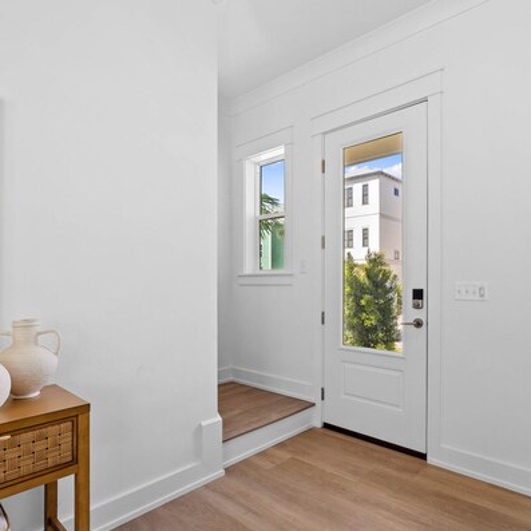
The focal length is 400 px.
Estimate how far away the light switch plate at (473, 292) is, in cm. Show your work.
Opposite edges: (454, 291), (488, 291)
True size ≈ 20.3 cm
Size in pixels = 488 - 454 = 34 px
Depth = focal length × true size / size in pixels = 400 × 20.3 / 34 = 238.8 cm
